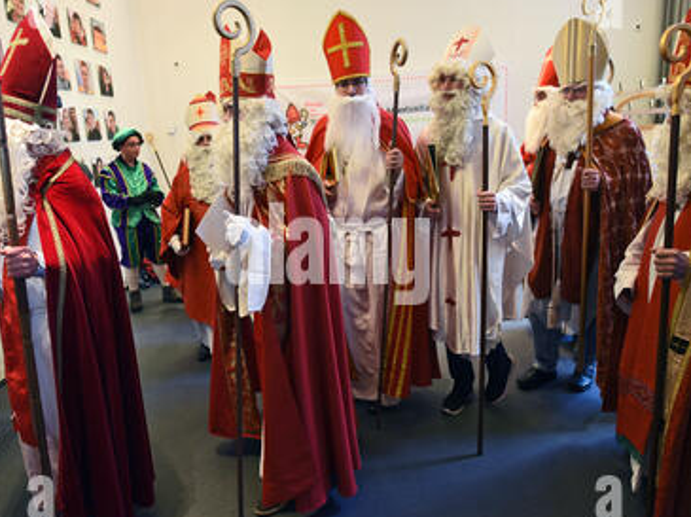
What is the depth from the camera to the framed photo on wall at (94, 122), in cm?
568.0
